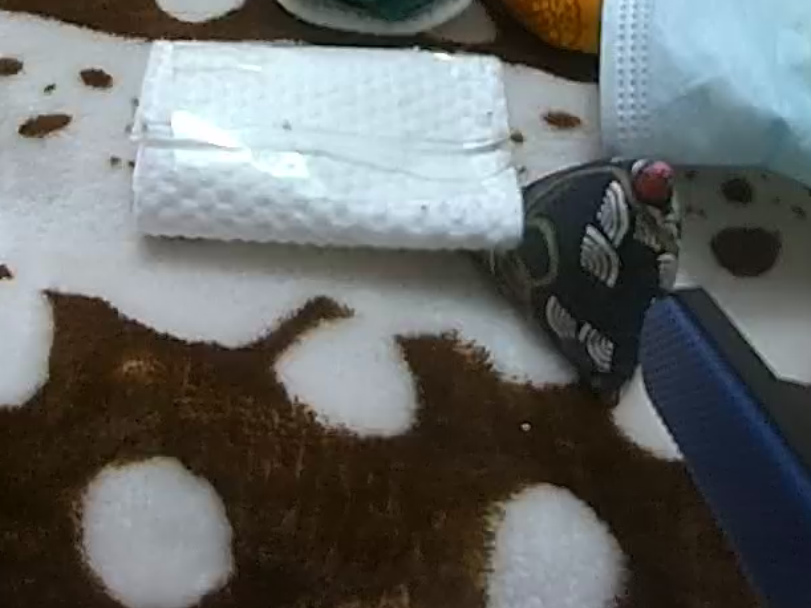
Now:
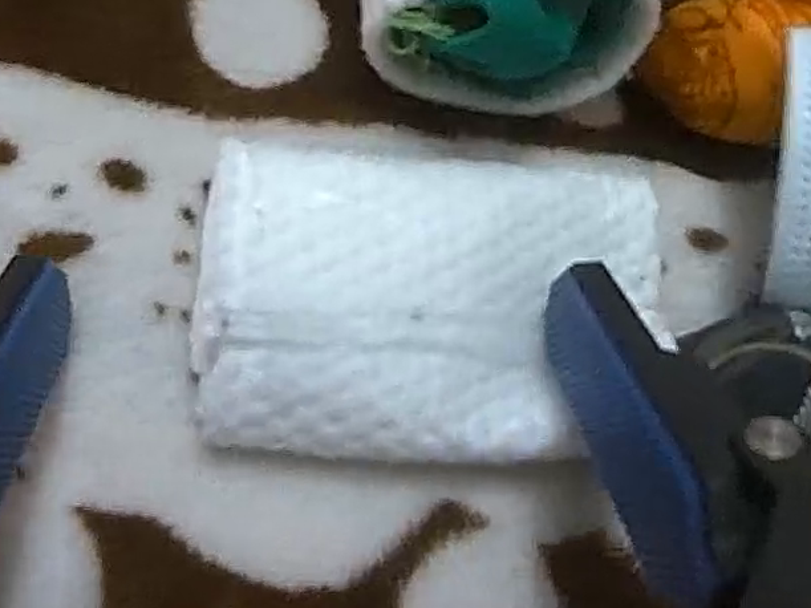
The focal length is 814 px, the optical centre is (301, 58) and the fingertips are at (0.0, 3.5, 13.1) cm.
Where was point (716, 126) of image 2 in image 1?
[570, 39]
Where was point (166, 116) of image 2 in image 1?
[129, 42]
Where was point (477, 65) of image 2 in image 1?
out of view
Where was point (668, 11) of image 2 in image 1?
out of view
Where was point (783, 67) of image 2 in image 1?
out of view
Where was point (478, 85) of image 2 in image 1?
[356, 9]
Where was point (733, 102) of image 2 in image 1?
[577, 15]
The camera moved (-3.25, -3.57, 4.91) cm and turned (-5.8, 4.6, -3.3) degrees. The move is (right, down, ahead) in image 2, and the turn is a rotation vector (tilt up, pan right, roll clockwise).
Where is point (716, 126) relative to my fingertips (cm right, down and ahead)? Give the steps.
Match in image 1: (570, 39)
Lens distortion: too large to triangulate
Depth by eye ≈ 14.9 cm
Right of the camera ≈ 8.4 cm
Down from the camera ≈ 1.4 cm
From the fingertips = (right, down, depth) - fingertips = (8.4, 1.4, 14.9) - (0.0, 3.5, 13.1) = (8.4, -2.1, 1.8) cm
Would the fingertips close on that exact spot? no
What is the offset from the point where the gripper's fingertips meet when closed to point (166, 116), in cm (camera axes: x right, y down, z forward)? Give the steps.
Match in image 1: (129, 42)
Lens distortion: small
With the camera's turn undone = (129, 42) rotated by (5.8, -4.6, 3.3) degrees = (61, -54)
Shift in y = -54 - 116 = -170 px
Pixels from centre = -54 - 58 = -112 px
Depth = (focal length * move down - pixels from centre * move ahead) / shift = (814 * (-3.57) - (-112) * 4.91) / (-170) = (-2905.98 - (-549.92)) / (-170) = -2356.06 / (-170) = 13.9 cm
Right of the camera = (x - centre x) * depth / focal length = (166 - 301) * 13.9 / 814 = -2.3 cm
Down from the camera = (y - centre y) * depth / focal length = (116 - 58) * 13.9 / 814 = 1.0 cm
From the fingertips = (right, down, depth) - fingertips = (-2.3, 1.0, 13.9) - (0.0, 3.5, 13.1) = (-2.3, -2.5, 0.8) cm
Would the fingertips close on that exact spot? no
